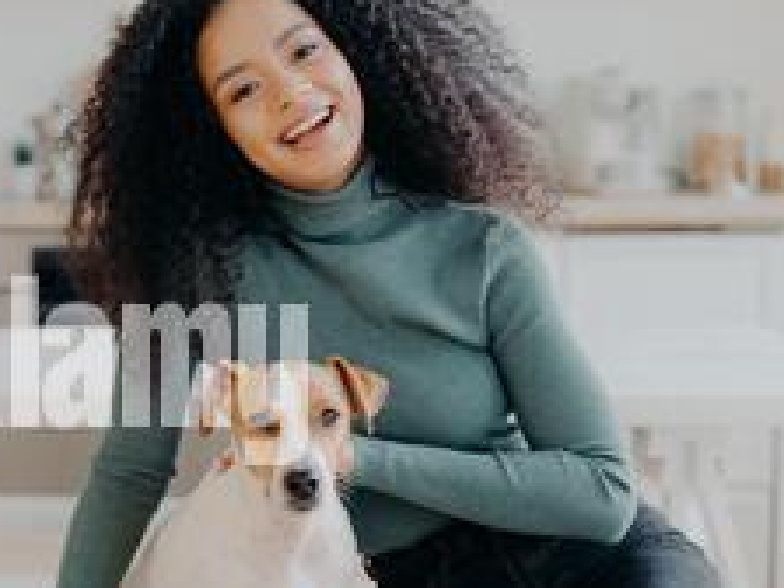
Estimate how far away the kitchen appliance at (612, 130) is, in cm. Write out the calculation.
Opposite edges: (612, 67), (612, 193)
Physical span: about 25.6 cm
Span in pixels = 193 - 67 = 126 px
Focal length: about 2240 px
Depth = focal length * physical span / span in pixels = 2240 * 25.6 / 126 = 455.1 cm
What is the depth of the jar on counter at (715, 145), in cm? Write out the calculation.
Opposite edges: (713, 85), (716, 193)
Physical span: about 22.3 cm
Span in pixels = sqrt((716 - 713)^2 + (193 - 85)^2) = 108 px
Depth = focal length * physical span / span in pixels = 2240 * 22.3 / 108 = 462.5 cm
